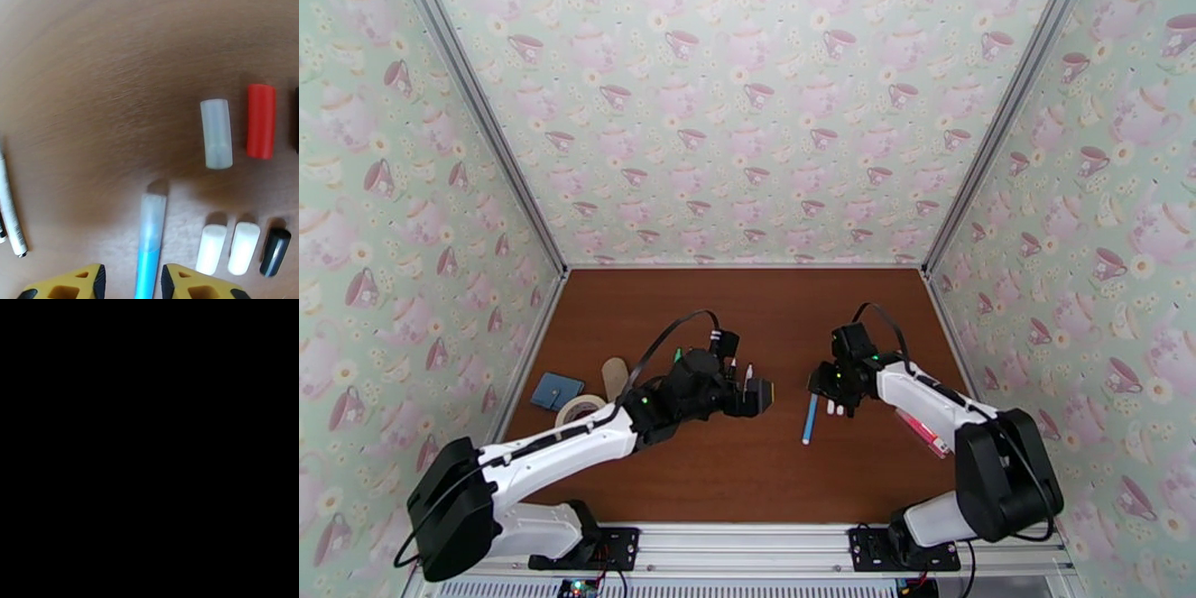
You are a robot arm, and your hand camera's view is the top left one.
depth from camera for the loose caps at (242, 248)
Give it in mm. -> 106 mm
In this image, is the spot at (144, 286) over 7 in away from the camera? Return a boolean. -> false
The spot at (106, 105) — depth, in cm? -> 13.4 cm
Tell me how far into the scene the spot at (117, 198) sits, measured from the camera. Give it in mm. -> 141 mm
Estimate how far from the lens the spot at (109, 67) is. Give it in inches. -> 5.1 in
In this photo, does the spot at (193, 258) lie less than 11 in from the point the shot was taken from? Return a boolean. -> true
